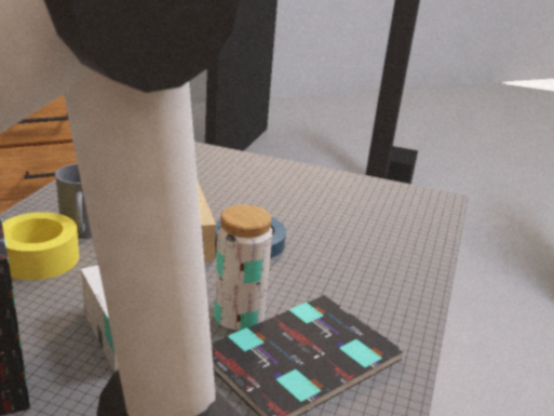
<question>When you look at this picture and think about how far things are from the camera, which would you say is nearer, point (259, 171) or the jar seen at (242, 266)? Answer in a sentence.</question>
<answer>The nearer one is the jar seen at (242, 266).</answer>
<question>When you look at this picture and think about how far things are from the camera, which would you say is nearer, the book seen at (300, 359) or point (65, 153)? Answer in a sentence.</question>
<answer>The nearer one is the book seen at (300, 359).</answer>
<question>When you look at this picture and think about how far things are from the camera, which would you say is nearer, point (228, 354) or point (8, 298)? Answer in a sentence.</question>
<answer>The nearer one is point (8, 298).</answer>
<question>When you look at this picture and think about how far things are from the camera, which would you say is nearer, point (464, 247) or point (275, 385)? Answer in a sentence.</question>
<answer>The nearer one is point (275, 385).</answer>
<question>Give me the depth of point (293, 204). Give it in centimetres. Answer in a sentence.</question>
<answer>It's roughly 114.3 centimetres from the lens.</answer>
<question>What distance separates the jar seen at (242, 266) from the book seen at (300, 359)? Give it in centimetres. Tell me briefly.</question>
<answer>Somewhere around 12.9 centimetres.</answer>
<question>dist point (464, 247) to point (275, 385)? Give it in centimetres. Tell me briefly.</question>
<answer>roughly 202.9 centimetres</answer>
